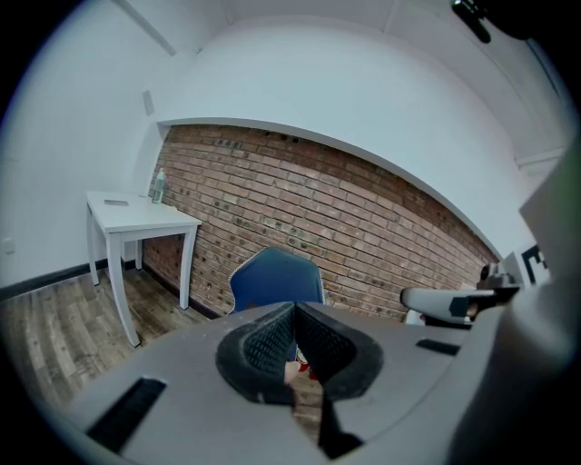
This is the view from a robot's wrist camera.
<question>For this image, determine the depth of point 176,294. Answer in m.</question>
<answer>0.932 m.</answer>
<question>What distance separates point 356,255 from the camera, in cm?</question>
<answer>75.1 cm.</answer>
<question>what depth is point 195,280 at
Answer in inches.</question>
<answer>35.4 in.</answer>
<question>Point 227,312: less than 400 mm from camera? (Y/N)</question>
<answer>N.</answer>
